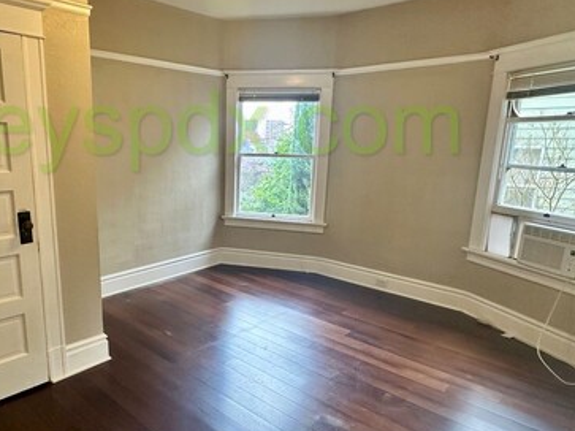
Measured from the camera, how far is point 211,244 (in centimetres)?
478

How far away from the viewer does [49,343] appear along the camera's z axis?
86.9 inches

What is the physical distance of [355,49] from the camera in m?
4.36

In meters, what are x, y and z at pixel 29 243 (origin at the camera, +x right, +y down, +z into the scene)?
(-1.41, 0.15, 2.04)

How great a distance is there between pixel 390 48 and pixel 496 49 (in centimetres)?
88

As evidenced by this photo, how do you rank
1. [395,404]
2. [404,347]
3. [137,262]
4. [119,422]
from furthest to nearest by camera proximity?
[137,262] > [404,347] > [395,404] > [119,422]

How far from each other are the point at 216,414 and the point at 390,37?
360 centimetres

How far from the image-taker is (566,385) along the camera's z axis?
115 inches

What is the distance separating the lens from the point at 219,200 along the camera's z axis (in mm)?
4779

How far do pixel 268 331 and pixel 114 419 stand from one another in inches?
55.7

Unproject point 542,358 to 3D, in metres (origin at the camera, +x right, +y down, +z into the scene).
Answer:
(1.68, 0.99, 3.24)

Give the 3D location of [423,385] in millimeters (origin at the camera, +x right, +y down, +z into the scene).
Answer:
(776, 1034, 2700)

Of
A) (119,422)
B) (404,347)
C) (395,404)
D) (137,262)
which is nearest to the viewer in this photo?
(119,422)

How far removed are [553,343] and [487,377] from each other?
2.45ft

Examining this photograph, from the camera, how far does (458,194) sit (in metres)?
3.95

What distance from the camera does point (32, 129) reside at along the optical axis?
201 cm

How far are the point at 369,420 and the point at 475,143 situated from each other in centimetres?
250

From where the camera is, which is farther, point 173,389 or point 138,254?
point 138,254

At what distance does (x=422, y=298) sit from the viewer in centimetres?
419

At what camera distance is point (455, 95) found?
3.91m

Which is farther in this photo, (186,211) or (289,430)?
(186,211)

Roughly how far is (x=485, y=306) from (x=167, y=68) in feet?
11.4

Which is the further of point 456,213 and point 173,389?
point 456,213
